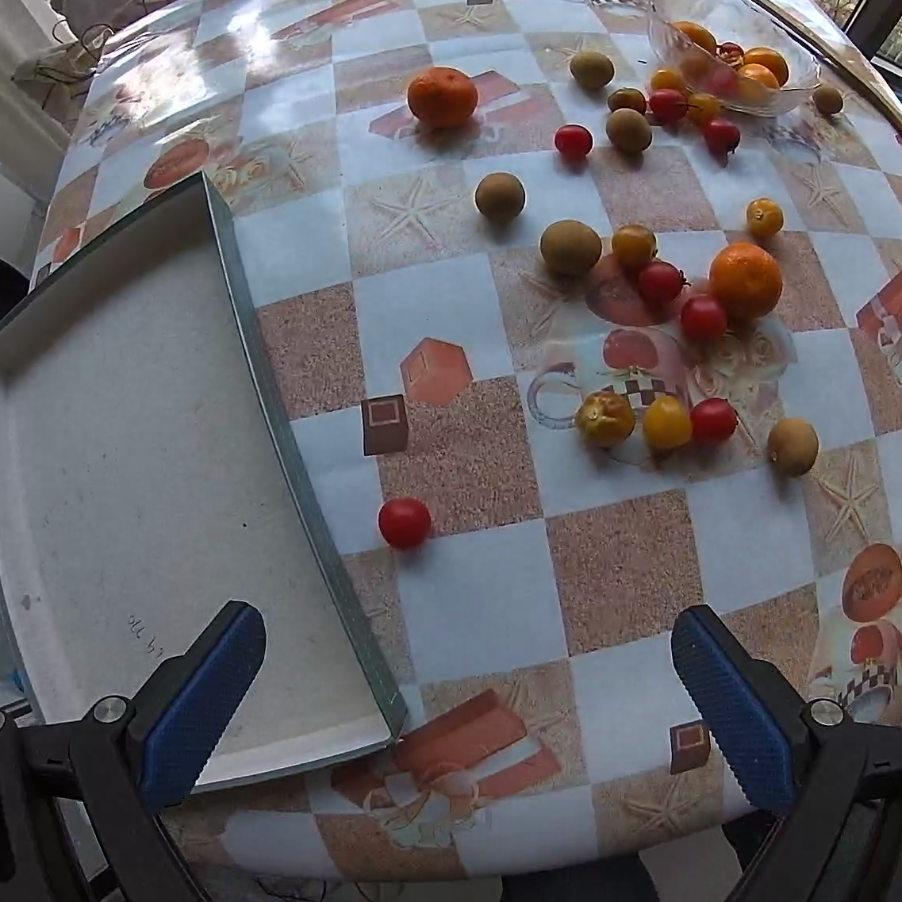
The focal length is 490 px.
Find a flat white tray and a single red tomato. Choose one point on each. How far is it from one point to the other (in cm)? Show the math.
Flat white tray: pixel (128, 479), depth ≈ 20.8 cm
Single red tomato: pixel (404, 523), depth ≈ 19.0 cm
Gap across the image ≈ 14.9 cm
Depth gap = 20.8 - 19.0 = 1.8 cm
Distance = √(gap across the image² + depth gap²) = √(14.9² + 1.8²) = 15.0 cm
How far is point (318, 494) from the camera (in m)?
0.209
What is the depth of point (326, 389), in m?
0.215
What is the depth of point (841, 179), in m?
0.218
